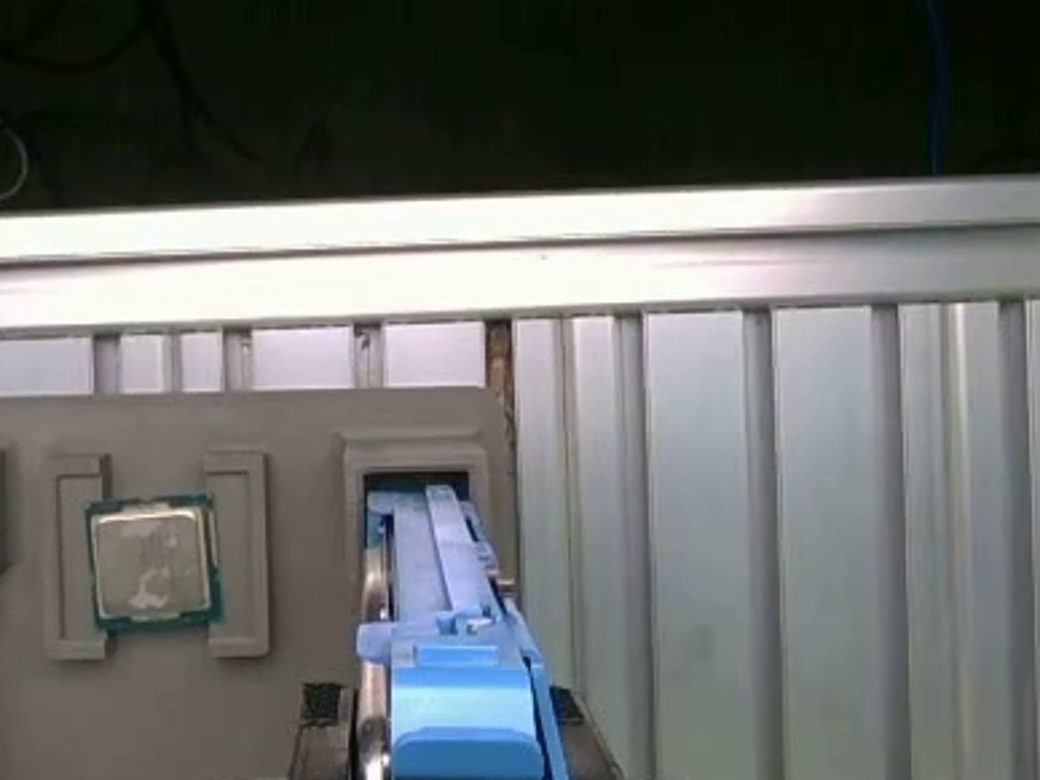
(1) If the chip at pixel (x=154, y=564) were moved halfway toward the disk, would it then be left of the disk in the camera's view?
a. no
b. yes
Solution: b. yes
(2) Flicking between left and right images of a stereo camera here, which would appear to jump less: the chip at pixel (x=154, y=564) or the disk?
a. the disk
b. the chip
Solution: b. the chip
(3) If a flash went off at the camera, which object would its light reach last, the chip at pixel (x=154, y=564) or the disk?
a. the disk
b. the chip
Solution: b. the chip
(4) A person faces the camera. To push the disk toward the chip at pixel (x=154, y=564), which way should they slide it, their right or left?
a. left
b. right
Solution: b. right
